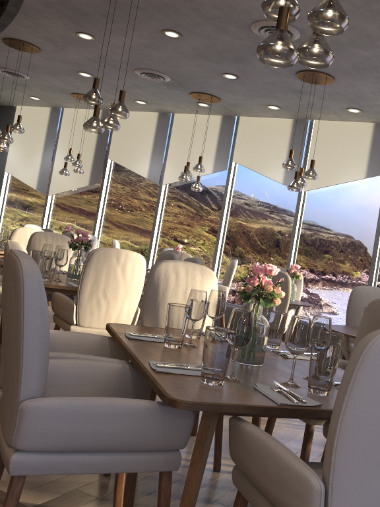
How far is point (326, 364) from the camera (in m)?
1.97
